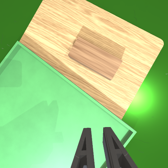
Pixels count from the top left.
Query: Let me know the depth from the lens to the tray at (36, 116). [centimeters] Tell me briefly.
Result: About 27.9 centimetres from the camera.
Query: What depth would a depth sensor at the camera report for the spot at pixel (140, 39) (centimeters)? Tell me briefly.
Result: 27.6 centimetres.
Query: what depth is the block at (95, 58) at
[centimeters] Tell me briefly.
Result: 25.4 centimetres or so.
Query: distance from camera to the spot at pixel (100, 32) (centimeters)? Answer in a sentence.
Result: I'd say 28.1 centimetres.
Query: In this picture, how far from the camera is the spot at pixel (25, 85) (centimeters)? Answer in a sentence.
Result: I'd say 28.3 centimetres.
